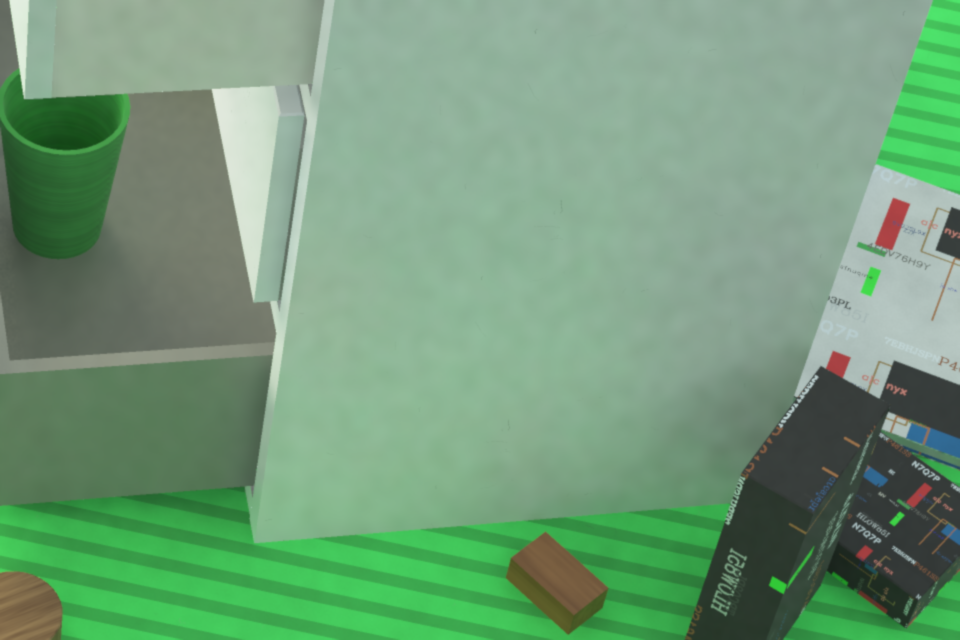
need distance pixel (101, 452) to the block at (556, 583)
I need it in cm. Digits only.

25

Camera-to-pixel (101, 452) range (cm)? Digits only.

168

What's the as-the-crow-flies distance from pixel (522, 212) to the cup at (60, 166) (cm)? Digits only.

30

Is the box at (789, 513) nearer the camera than pixel (850, 365) is?

Yep

In this picture, how far from the camera is the block at (556, 583) (cm)? Digits only.

171

Which is at a greater distance from the camera, pixel (351, 106) or pixel (944, 499)?

pixel (944, 499)

Report the point-to-point distance between the box at (789, 513) and pixel (944, 499). I need it in cm. Digits only.

20

quick q: pixel (522, 212) farther from cam than pixel (874, 340)?

Nope

